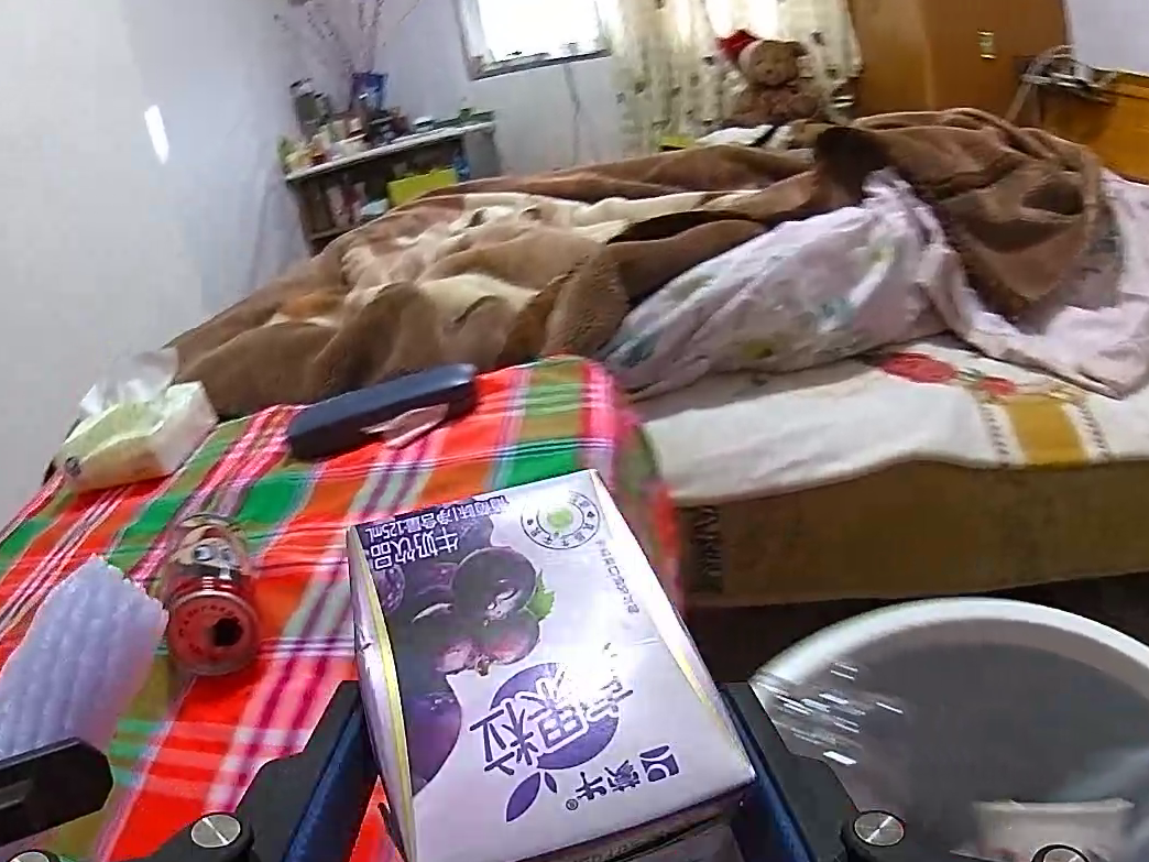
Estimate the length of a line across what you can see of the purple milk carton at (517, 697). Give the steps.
Actual span ≈ 5.0 cm
Edges: (374, 747), (688, 638)
Span in pixels = √((688 − 374)² + (747 − 638)²) = 332 px
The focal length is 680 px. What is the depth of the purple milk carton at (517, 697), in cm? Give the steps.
Distance from the camera = focal length × actual span ÷ span in pixels = 680 × 5.0 ÷ 332 = 10.2 cm
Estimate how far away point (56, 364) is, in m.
1.236
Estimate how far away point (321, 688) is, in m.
0.283
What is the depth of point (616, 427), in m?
0.436
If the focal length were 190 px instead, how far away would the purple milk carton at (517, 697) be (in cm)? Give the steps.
Distance from the camera = focal length × actual span ÷ span in pixels = 190 × 5.0 ÷ 332 = 2.9 cm
